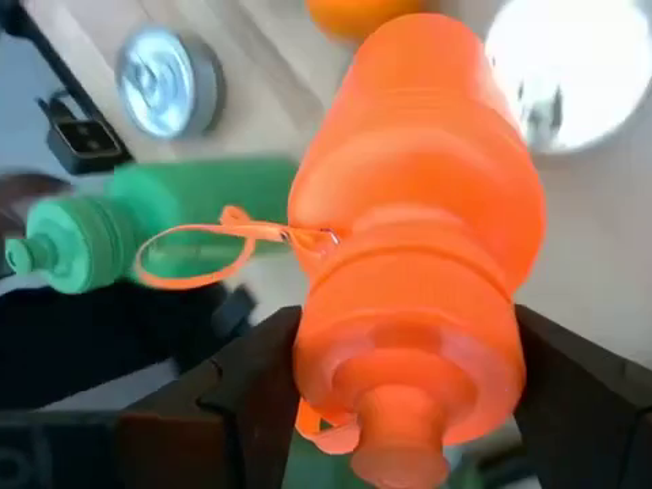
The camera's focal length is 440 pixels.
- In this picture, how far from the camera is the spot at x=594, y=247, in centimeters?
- ~25.7 centimeters
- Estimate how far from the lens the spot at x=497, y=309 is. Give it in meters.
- ~0.080 meters
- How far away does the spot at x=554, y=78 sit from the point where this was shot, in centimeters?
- ~21.5 centimeters
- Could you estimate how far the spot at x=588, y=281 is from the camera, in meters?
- ~0.263 meters
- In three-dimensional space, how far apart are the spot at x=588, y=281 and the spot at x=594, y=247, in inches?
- ~0.9 inches
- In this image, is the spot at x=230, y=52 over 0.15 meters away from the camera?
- yes
